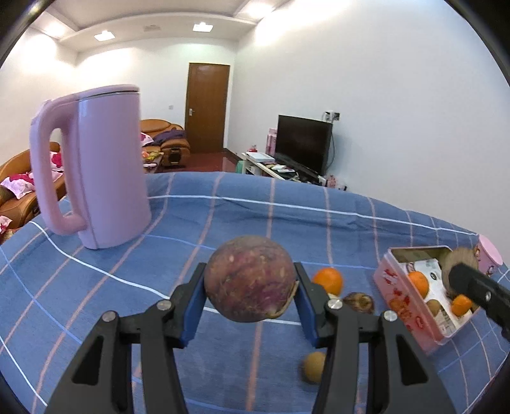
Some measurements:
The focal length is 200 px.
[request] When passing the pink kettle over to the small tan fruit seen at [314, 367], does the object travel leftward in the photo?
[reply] no
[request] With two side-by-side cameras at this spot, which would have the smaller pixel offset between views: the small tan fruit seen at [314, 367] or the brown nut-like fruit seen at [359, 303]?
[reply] the brown nut-like fruit
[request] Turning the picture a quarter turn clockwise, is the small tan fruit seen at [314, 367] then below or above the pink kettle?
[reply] below
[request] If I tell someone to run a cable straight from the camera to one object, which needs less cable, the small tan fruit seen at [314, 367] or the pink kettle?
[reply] the small tan fruit
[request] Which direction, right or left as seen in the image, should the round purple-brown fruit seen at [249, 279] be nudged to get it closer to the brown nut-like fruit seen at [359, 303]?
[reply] right
